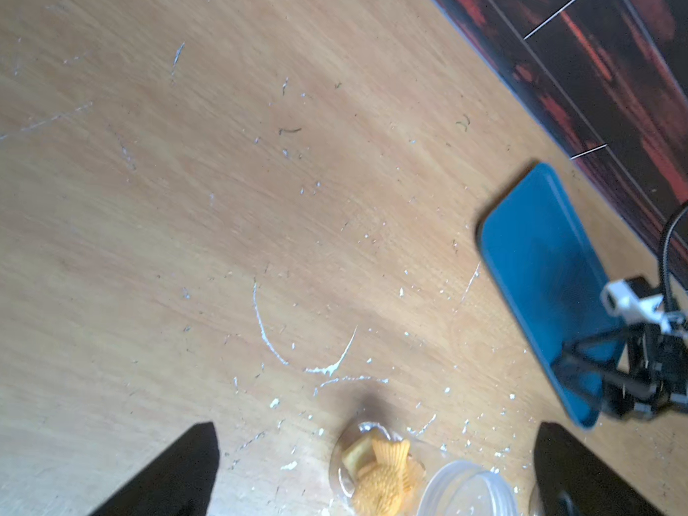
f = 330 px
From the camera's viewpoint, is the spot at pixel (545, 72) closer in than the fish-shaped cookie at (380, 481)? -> no
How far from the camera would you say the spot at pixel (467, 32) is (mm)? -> approximately 450 mm
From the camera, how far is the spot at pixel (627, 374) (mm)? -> approximately 302 mm
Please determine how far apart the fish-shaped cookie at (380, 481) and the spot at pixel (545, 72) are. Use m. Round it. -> approximately 0.53 m
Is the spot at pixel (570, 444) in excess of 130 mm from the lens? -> no
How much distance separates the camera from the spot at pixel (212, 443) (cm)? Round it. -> approximately 10 cm
